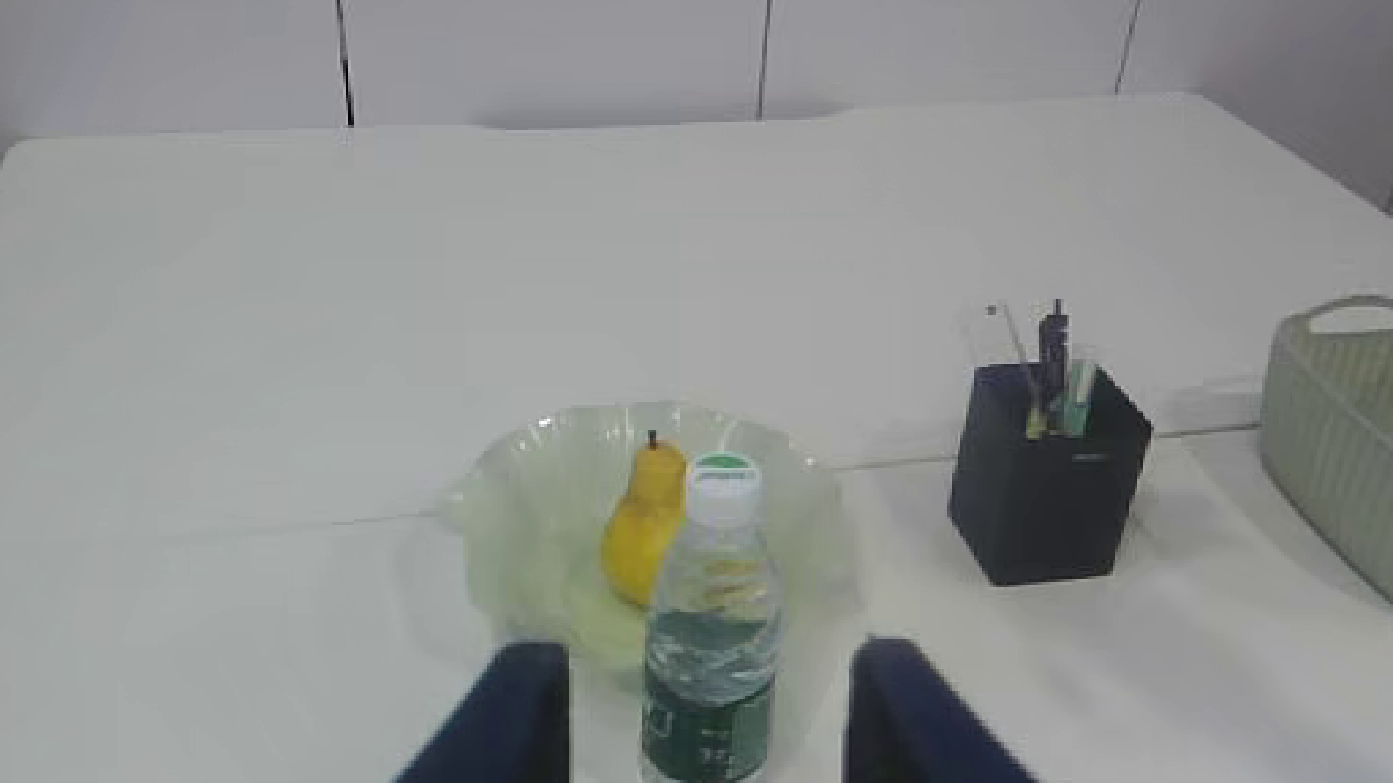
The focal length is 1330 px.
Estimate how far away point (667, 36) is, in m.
1.284
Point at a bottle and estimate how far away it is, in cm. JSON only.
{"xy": [714, 626], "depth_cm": 55.3}
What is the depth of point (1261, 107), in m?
1.465
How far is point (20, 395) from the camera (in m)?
0.878
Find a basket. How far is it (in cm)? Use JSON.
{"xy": [1378, 390], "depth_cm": 88.5}
